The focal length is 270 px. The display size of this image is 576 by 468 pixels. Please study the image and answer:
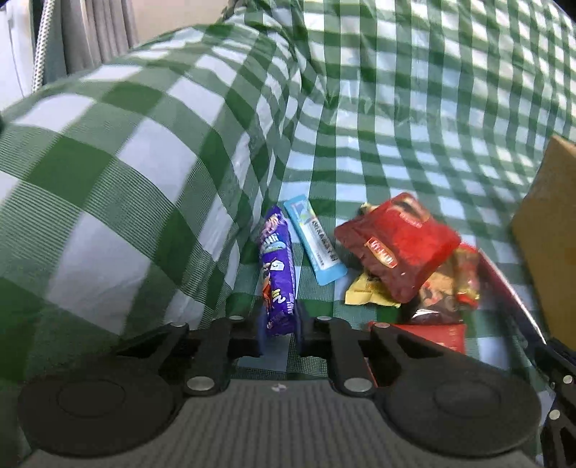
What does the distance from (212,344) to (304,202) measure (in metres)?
0.206

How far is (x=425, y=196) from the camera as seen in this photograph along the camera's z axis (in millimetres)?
272

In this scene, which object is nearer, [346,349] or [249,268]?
[346,349]

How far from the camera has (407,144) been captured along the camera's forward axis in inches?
14.16

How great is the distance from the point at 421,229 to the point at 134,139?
0.690ft

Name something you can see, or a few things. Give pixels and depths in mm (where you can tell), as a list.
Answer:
- light blue bar (317, 245): 223 mm
- dark packet (443, 299): 168 mm
- red pouch (396, 245): 186 mm
- purple snack packet (275, 259)
- checked cushion (108, 162): 82 mm
- yellow packet (364, 292): 179 mm

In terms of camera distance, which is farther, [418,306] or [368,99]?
[368,99]

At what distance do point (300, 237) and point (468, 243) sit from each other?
0.572ft

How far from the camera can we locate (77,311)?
6.2 cm

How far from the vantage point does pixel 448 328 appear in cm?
15.1

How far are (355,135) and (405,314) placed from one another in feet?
0.937

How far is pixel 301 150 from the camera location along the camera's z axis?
333mm

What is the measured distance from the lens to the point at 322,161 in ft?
1.054

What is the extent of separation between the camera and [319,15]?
0.310m

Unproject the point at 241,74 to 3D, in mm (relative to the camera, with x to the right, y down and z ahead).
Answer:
(-33, -137, 189)

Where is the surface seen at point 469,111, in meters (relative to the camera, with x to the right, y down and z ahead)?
(0.327, -0.224, 0.339)

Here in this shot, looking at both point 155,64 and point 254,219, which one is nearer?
point 155,64

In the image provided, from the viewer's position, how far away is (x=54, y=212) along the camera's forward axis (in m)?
0.061
